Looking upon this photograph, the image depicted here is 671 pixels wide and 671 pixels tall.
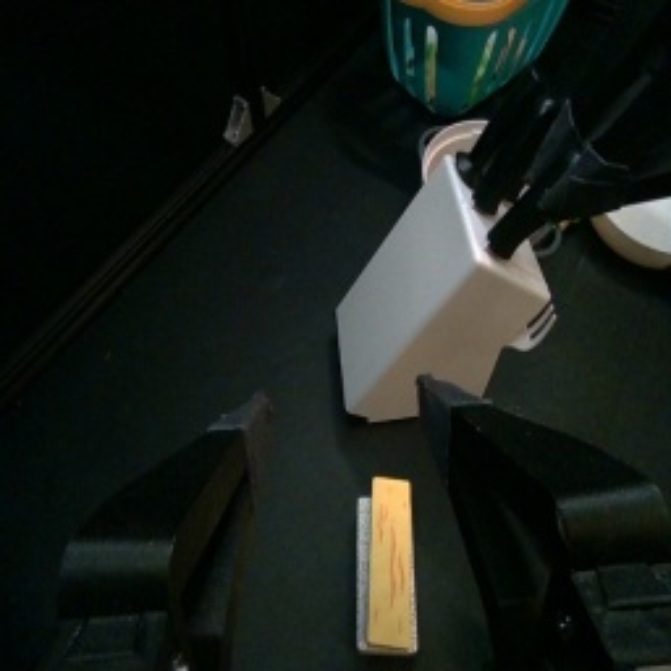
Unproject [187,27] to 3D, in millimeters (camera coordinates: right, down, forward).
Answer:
(-125, -195, 340)

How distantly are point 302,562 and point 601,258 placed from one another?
0.960 feet

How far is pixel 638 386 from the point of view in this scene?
28.5cm

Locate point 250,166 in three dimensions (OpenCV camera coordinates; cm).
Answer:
(-8.7, -12.9, 41.0)

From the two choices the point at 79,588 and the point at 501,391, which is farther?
the point at 501,391

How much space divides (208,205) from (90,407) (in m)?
0.170

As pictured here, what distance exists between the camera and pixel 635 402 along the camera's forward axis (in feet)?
0.923

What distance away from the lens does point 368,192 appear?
0.386 meters

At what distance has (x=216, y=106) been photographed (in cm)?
39.0

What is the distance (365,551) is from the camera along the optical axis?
239 millimetres

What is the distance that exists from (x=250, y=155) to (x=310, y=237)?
0.110 m

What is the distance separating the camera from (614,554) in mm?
72

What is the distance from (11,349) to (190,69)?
0.227 meters

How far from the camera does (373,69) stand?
46.7cm

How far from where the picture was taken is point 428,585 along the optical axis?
24.5cm

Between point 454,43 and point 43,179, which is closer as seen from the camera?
point 43,179

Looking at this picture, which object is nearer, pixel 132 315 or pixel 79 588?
pixel 79 588

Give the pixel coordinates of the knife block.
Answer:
[444,287]
